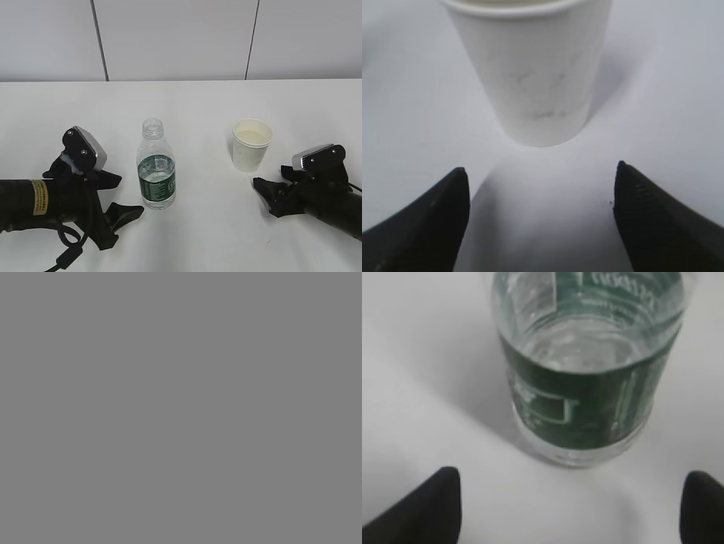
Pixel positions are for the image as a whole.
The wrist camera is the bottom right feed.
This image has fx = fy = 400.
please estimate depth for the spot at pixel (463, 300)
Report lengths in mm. Around 220 millimetres.
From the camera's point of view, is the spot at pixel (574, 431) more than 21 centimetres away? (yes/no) no
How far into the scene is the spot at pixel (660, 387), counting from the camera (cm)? Estimated at 18.5 centimetres.
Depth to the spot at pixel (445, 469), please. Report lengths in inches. The depth is 4.6 inches.
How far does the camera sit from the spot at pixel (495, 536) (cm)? It's roughly 15.6 centimetres from the lens.
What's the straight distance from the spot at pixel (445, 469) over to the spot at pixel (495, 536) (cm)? Around 5.1 centimetres.
